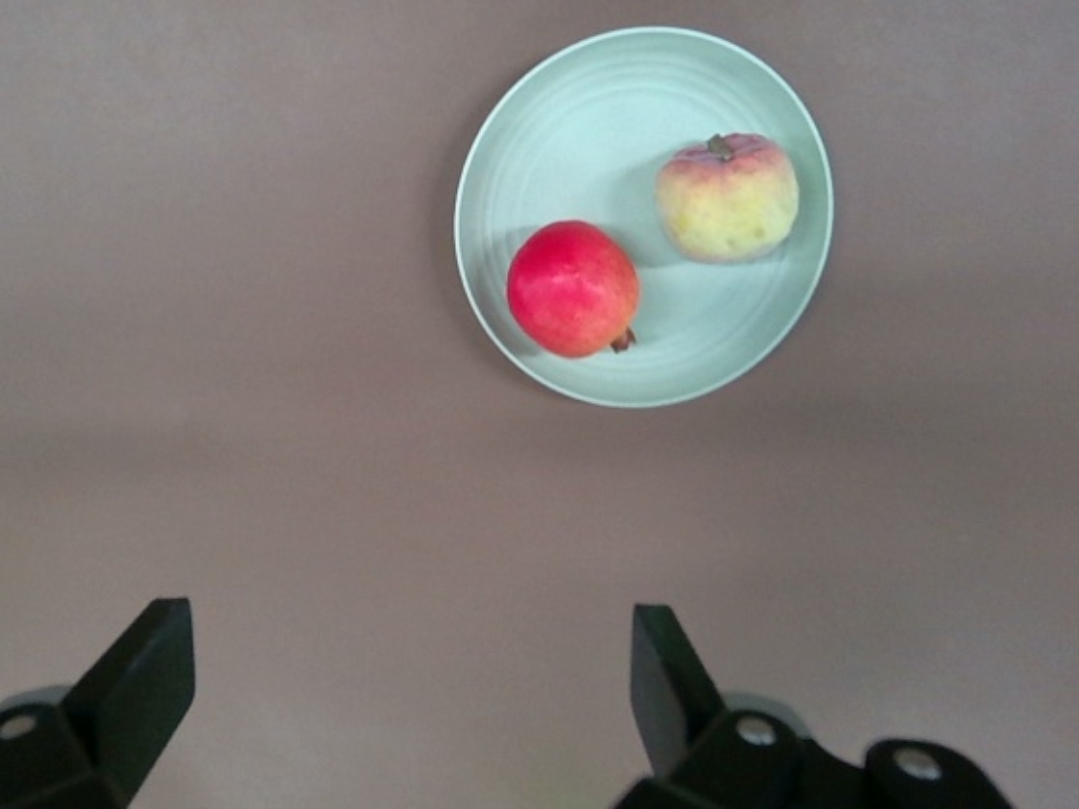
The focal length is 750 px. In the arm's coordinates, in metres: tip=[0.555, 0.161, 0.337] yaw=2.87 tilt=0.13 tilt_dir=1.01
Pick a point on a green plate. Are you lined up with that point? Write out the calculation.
Green plate: at (572, 147)
Spot straight below the gripper: (465, 317)
Error right in the image: about 0.067 m
Error up in the image: about 0.107 m
Image right, in the arm's axes = (cos(yaw), sin(yaw)) = (cos(2.87), sin(2.87)) = (-0.963, 0.268)
Image up, in the arm's axes = (-sin(yaw), cos(yaw)) = (-0.268, -0.963)
Move = error right * image right + error up * image up = 0.067 * (-0.963, 0.268) + 0.107 * (-0.268, -0.963) = (-0.093, -0.085) m
Goal = tip + move = (0.555, 0.161) + (-0.093, -0.085) = (0.462, 0.076) m
Distance to move = sqrt((-0.093)^2 + (-0.085)^2) = 0.126 m
Lined up (within 0.02 m)? 0.126 >= 0.02, so no
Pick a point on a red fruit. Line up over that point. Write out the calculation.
Red fruit: at (572, 282)
Spot straight below the gripper: (465, 317)
Error right in the image: about 0.061 m
Error up in the image: about 0.034 m
Image right, in the arm's axes = (cos(yaw), sin(yaw)) = (cos(2.87), sin(2.87)) = (-0.963, 0.268)
Image up, in the arm's axes = (-sin(yaw), cos(yaw)) = (-0.268, -0.963)
Move = error right * image right + error up * image up = 0.061 * (-0.963, 0.268) + 0.034 * (-0.268, -0.963) = (-0.068, -0.016) m
Goal = tip + move = (0.555, 0.161) + (-0.068, -0.016) = (0.487, 0.145) m
Distance to move = sqrt((-0.068)^2 + (-0.016)^2) = 0.070 m
Lined up already (within 0.02 m)? 0.070 >= 0.02, so no
